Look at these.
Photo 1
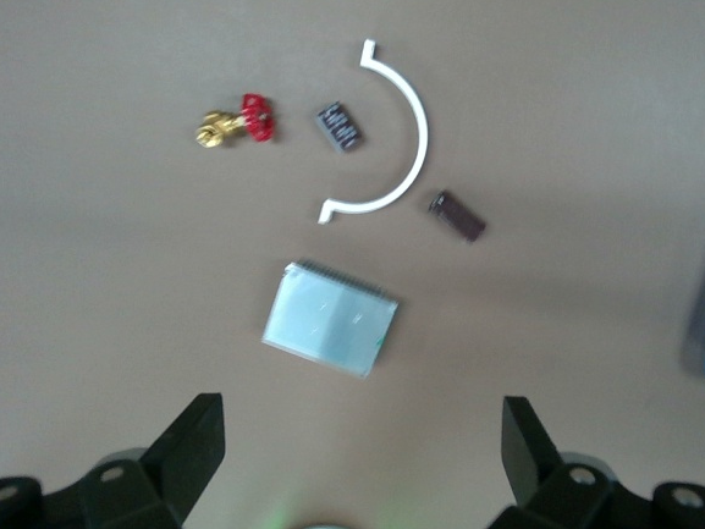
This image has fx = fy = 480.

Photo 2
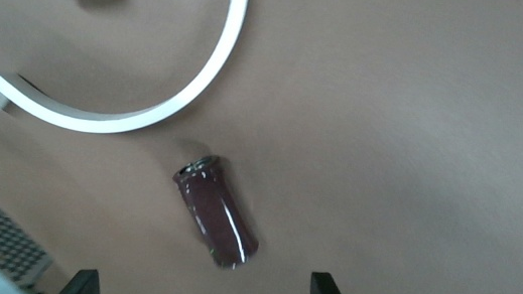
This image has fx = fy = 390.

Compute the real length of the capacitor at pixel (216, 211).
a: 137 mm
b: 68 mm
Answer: b
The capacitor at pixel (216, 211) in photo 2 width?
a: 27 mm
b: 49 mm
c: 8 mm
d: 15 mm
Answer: a
